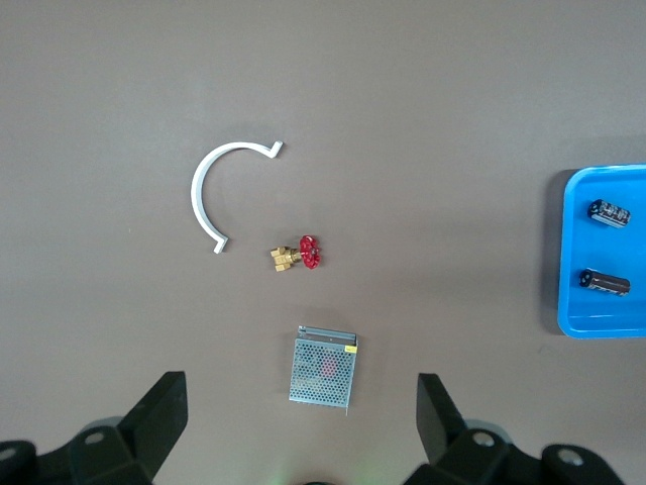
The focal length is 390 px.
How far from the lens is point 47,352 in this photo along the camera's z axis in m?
0.69

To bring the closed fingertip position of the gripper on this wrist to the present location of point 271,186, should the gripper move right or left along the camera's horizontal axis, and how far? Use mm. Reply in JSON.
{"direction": "left", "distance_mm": 77}

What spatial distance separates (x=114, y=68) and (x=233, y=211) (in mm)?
283

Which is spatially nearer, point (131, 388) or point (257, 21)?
point (257, 21)

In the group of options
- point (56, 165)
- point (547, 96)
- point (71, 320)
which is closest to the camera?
point (547, 96)

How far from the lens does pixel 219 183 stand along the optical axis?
24.42 inches

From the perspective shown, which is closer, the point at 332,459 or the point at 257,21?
the point at 257,21

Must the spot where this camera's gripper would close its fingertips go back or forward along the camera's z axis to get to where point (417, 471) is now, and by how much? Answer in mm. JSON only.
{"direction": "back", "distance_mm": 79}

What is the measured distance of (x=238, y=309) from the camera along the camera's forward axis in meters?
0.66

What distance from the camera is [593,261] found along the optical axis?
0.61m

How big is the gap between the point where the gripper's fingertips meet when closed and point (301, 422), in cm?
58.1

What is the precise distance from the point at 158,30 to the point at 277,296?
17.58 inches

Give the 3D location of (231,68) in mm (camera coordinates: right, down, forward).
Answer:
(-143, -270, 588)

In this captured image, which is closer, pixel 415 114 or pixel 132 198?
pixel 415 114

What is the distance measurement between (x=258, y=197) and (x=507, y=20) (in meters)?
0.45

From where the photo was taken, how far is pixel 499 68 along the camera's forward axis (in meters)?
0.57

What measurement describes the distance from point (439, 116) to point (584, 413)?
555 millimetres

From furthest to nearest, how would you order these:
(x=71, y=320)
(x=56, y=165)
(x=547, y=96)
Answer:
1. (x=71, y=320)
2. (x=56, y=165)
3. (x=547, y=96)

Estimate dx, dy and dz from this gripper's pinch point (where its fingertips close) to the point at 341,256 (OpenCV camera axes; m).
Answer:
(0.035, -0.047, 0.467)

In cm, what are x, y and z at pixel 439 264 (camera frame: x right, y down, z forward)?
(18.2, 2.8, 62.7)

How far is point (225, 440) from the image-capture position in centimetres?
70.2

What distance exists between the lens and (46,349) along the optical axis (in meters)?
0.69

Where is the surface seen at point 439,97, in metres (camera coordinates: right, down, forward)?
(0.169, -0.223, 0.582)

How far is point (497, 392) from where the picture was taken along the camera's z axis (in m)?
0.66

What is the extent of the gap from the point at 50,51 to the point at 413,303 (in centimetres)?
69.0

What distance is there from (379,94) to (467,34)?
15.1 centimetres

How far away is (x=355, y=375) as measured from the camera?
2.189ft
